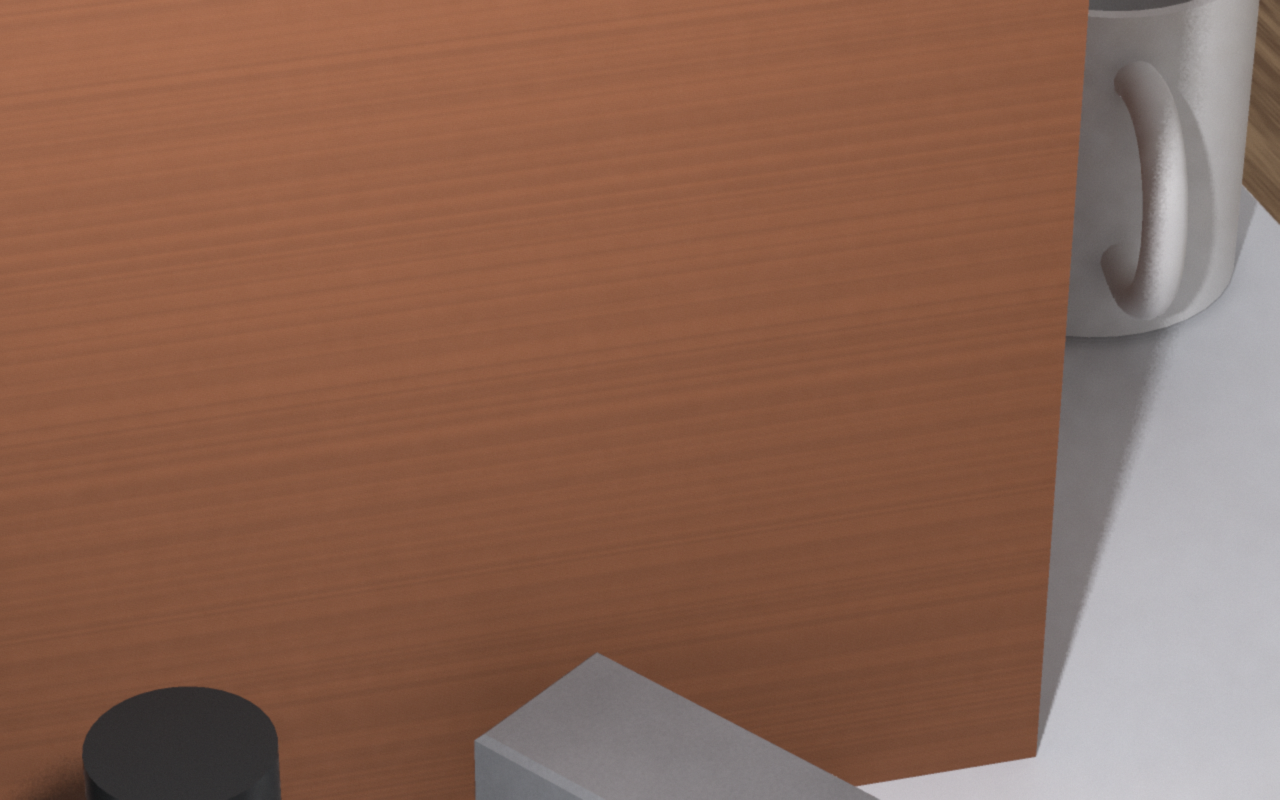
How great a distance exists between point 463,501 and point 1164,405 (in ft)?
0.759

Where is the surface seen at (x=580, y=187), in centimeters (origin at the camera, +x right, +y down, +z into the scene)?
(-1.1, -3.8, 77.3)

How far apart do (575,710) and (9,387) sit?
0.401 feet

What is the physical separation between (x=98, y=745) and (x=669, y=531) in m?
0.179

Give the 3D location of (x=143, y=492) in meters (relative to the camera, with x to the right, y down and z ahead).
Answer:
(-0.090, 0.017, 0.786)

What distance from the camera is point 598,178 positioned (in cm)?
77.3

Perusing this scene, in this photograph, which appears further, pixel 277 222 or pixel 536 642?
pixel 536 642

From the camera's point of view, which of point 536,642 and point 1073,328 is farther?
point 1073,328

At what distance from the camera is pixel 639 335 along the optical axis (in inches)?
31.26

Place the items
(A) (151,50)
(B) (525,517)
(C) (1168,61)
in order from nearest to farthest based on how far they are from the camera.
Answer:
(A) (151,50)
(B) (525,517)
(C) (1168,61)

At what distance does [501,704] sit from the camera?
83.4 cm

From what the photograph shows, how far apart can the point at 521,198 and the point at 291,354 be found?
5.0 centimetres

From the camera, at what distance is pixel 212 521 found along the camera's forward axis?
0.793 m

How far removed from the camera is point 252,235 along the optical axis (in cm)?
76.1

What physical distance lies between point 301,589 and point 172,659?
2.7 centimetres

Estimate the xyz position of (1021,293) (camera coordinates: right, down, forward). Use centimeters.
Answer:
(7.1, -2.0, 81.1)

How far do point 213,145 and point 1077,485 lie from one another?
27.3 centimetres

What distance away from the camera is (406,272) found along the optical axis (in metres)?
0.774

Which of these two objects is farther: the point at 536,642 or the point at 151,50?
the point at 536,642

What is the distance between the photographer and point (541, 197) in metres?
0.772

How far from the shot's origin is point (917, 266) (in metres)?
0.801

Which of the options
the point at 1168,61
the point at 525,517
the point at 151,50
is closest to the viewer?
the point at 151,50

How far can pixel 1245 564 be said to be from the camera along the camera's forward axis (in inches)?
36.62
